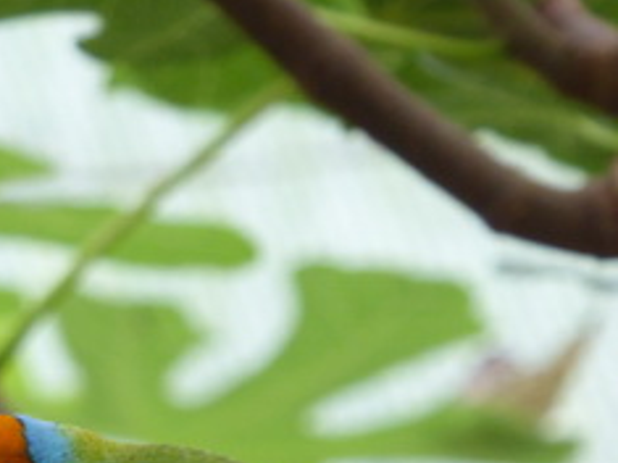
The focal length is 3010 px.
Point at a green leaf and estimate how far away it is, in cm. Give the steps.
Location: (293, 377)
Edge pixels: (30, 388), (571, 445)
Size in the image = √((571 − 30)² + (445 − 388)²) = 544 px
Real size ≈ 11.8 cm
Distance from the camera = focal length × real size ÷ size in the image = 3010 × 11.8 ÷ 544 = 65.3 cm
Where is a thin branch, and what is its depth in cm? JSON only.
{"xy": [138, 217], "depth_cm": 52.4}
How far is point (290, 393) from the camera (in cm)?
66.6
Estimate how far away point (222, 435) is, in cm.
68.4
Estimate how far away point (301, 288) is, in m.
0.633
